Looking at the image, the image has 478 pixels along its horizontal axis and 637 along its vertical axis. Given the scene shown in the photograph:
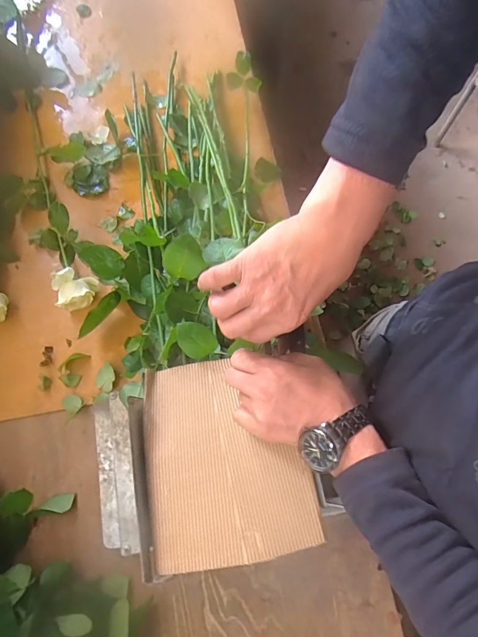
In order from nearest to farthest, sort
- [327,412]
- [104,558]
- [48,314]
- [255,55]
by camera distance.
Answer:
[327,412]
[104,558]
[48,314]
[255,55]

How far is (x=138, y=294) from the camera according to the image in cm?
58.2

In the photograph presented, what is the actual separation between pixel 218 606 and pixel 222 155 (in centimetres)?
65.5

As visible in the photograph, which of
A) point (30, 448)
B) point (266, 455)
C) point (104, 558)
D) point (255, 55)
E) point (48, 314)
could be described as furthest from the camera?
point (255, 55)

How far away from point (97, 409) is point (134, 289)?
18.6 cm

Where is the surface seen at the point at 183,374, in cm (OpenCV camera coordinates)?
(-6.6, 6.6, 46.0)

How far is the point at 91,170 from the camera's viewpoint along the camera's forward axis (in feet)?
2.310

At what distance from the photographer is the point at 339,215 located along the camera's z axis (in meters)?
0.300

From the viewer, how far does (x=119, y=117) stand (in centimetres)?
74.4

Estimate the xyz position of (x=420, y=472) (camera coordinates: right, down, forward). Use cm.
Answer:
(14.8, 12.5, 30.8)

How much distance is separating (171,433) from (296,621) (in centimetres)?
31.5

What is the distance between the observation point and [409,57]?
0.823 feet

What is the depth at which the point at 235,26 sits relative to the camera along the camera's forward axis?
0.773 meters

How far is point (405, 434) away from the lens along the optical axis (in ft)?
1.076

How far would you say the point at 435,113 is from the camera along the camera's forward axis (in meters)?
0.277

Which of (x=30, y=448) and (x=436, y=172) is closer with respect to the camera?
(x=30, y=448)

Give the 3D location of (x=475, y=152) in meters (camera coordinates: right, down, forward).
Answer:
(0.968, -0.677, 1.568)

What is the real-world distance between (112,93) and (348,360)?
0.693 m

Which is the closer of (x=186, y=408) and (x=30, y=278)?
(x=186, y=408)

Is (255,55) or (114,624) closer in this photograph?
(114,624)

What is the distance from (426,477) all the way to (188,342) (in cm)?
27.4

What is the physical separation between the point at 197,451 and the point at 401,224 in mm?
1327

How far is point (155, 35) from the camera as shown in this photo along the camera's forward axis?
0.789 m
